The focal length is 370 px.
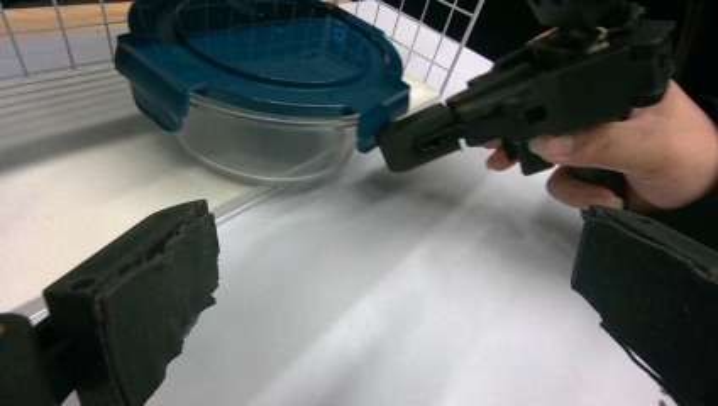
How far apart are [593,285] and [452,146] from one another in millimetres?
121

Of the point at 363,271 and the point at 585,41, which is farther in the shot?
the point at 363,271

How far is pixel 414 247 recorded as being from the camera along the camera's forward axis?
9.29 inches

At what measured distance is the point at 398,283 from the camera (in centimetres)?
21.3

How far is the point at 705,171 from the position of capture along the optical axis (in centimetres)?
18.0

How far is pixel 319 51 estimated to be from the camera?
0.233 metres

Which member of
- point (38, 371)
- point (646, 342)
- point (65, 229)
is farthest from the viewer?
point (65, 229)

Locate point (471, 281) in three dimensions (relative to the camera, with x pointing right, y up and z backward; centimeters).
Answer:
(7.0, -4.9, -22.9)

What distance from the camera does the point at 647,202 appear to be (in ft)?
0.676

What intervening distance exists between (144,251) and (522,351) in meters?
0.203

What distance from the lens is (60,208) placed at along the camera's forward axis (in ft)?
0.577

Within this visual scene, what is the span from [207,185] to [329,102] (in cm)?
8.7

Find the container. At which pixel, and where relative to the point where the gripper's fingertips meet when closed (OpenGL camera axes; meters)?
(263,51), offset (-0.067, 0.098, -0.104)

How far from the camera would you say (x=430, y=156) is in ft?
0.646

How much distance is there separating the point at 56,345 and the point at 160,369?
0.016 m

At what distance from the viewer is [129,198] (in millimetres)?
191

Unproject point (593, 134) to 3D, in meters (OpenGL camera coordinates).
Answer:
(0.113, 0.033, -0.177)

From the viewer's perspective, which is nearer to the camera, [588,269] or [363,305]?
[588,269]
